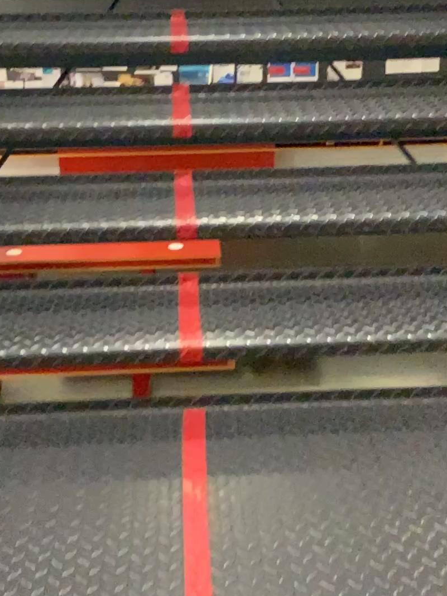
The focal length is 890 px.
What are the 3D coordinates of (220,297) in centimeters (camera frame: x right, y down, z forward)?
(-1, 0, 205)

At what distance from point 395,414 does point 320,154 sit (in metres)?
0.76

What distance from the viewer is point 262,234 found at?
2.18 metres

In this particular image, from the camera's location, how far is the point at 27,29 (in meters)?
2.65

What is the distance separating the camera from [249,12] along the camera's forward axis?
2747mm

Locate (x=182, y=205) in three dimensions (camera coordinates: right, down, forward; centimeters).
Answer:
(-10, -23, 220)

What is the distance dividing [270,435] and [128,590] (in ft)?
1.68

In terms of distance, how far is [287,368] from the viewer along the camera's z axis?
1960 mm

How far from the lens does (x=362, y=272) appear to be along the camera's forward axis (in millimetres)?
2187

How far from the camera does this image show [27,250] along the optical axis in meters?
2.09

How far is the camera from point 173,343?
191cm

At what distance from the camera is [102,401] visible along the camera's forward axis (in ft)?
6.47

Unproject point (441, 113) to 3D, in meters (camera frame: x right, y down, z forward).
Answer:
(0.58, -0.49, 2.36)

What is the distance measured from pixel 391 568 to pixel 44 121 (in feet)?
4.89

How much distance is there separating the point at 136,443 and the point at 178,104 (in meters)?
0.95

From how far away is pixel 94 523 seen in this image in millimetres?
1613
